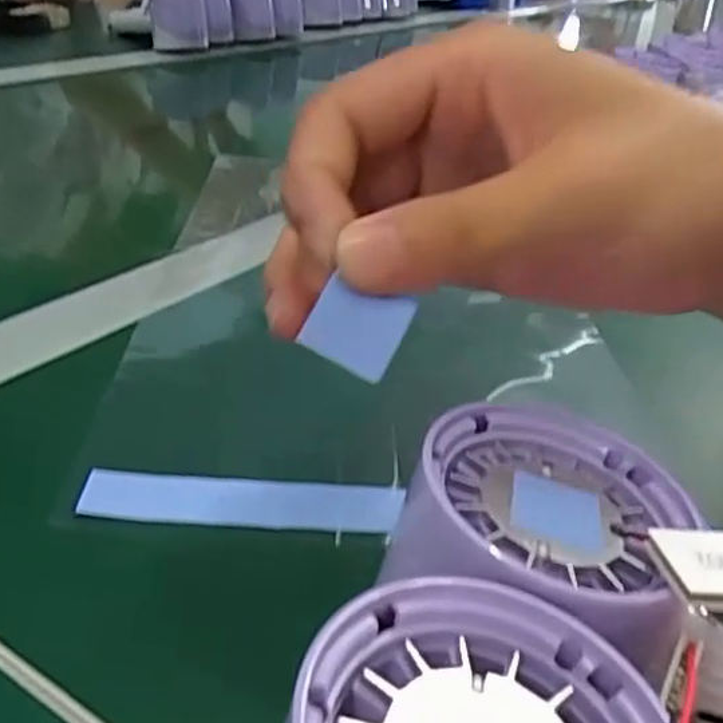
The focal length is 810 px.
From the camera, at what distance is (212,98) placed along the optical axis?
1.030 metres

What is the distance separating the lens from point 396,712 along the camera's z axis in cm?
13.2

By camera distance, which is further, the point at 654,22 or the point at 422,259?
the point at 654,22

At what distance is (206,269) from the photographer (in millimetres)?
411

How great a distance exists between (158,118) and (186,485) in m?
0.917

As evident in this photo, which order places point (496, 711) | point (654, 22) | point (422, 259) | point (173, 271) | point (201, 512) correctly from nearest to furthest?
1. point (496, 711)
2. point (422, 259)
3. point (201, 512)
4. point (173, 271)
5. point (654, 22)

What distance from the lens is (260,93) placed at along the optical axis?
104.7 centimetres

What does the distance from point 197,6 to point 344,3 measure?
1.083 feet

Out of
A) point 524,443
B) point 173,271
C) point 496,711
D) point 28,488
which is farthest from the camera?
point 173,271

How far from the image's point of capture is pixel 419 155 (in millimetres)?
198

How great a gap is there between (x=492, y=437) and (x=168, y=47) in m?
0.832

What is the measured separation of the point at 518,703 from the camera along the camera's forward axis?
0.456 feet

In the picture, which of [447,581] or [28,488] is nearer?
[447,581]

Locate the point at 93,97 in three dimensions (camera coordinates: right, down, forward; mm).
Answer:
(-335, -330, 1002)

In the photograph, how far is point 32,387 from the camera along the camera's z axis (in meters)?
0.313

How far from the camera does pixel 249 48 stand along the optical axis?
98.6 cm

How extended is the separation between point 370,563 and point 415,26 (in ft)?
3.988

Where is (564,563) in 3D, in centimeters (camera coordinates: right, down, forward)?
(4.2, 4.2, 17.1)

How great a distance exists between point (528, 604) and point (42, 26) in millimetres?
1033

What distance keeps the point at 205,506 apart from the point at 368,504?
0.051 metres

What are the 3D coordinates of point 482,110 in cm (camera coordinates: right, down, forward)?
(2.8, -5.9, 18.9)

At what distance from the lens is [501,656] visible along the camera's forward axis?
151 mm

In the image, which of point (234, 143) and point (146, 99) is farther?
point (234, 143)
